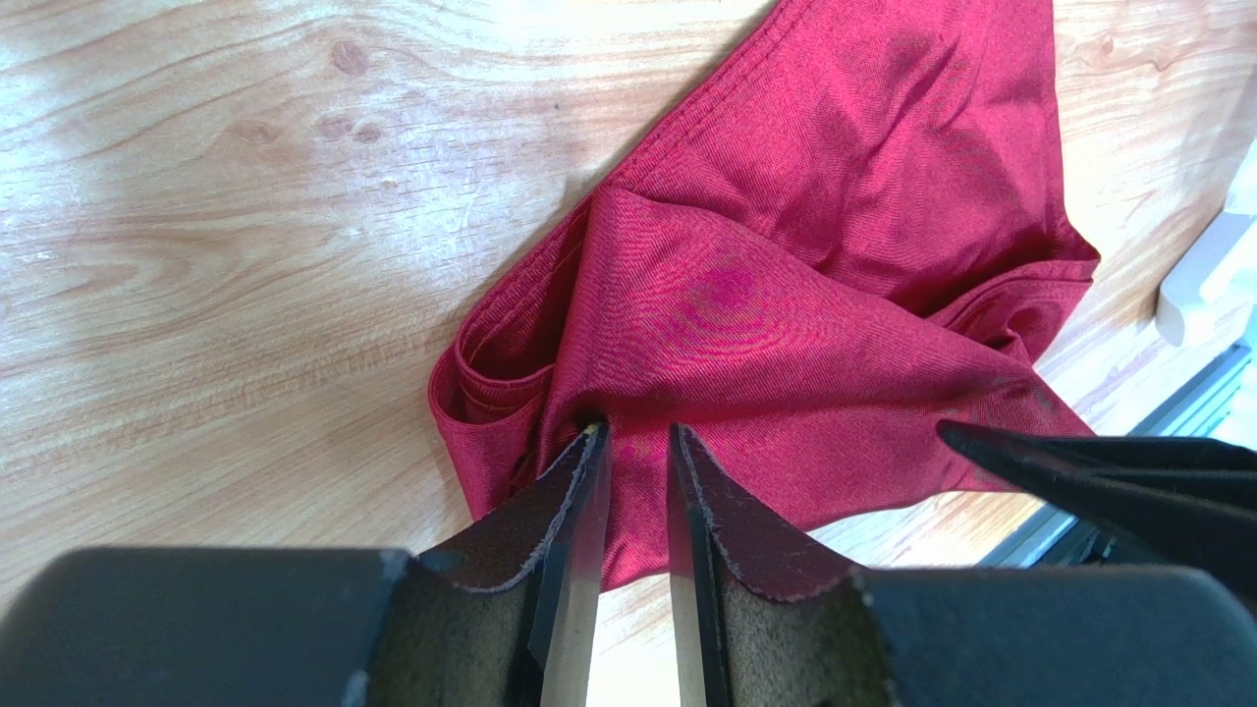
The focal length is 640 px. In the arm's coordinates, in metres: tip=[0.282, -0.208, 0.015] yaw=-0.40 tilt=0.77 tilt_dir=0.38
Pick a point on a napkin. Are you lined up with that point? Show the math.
Napkin: pixel (827, 280)
Spot straight below the gripper: (621, 431)
Error right in the image ~ 0.066 m
Error up in the image ~ 0.030 m
Image right, in the arm's axes = (cos(yaw), sin(yaw)) = (cos(-0.40), sin(-0.40)) = (0.921, -0.389)
Image up, in the arm's axes = (-sin(yaw), cos(yaw)) = (0.389, 0.921)
Move = error right * image right + error up * image up = 0.066 * (0.921, -0.389) + 0.030 * (0.389, 0.921) = (0.072, 0.002) m
New position = tip + move = (0.282, -0.208) + (0.072, 0.002) = (0.354, -0.206) m
Length of the move = sqrt(0.072**2 + 0.002**2) = 0.072 m
Lined up (within 0.02 m)? 0.072 >= 0.02, so no
